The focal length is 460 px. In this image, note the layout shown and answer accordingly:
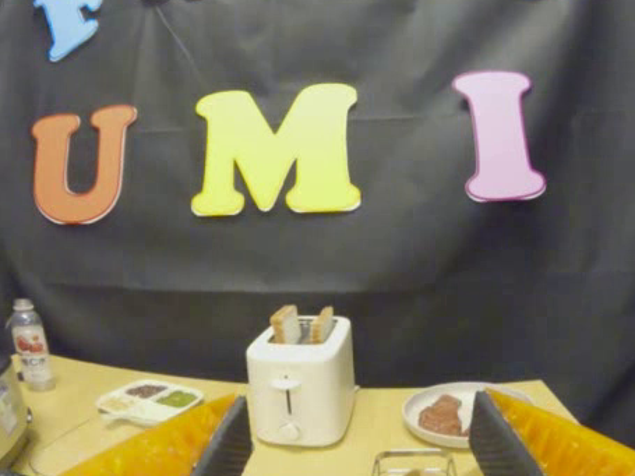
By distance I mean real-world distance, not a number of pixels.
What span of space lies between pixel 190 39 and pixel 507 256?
35.30 inches

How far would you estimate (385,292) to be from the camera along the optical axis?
872 mm

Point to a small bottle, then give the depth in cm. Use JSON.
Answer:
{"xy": [24, 342], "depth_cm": 67.5}

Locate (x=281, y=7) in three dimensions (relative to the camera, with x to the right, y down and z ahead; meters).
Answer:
(-0.093, -0.605, 0.920)

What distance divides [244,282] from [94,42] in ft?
2.657

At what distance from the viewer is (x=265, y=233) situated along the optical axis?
904mm

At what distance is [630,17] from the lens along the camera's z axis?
0.787 meters

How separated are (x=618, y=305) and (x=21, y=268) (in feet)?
4.577

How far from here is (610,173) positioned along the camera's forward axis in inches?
31.77

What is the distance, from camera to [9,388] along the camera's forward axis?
44.1 cm

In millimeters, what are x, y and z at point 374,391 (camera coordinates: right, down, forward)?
(97, 307, 746)

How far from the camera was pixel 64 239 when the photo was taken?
942mm

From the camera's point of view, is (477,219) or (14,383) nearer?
(14,383)

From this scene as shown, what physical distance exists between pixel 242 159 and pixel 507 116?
1.845ft

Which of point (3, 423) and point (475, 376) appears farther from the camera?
point (475, 376)

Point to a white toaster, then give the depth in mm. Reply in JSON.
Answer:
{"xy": [299, 383], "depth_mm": 529}

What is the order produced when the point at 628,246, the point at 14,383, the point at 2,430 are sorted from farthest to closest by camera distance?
the point at 628,246, the point at 14,383, the point at 2,430

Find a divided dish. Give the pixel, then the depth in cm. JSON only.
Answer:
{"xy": [148, 398], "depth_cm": 69.5}

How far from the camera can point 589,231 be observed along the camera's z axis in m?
0.816

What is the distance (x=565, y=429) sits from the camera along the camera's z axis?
0.350 feet
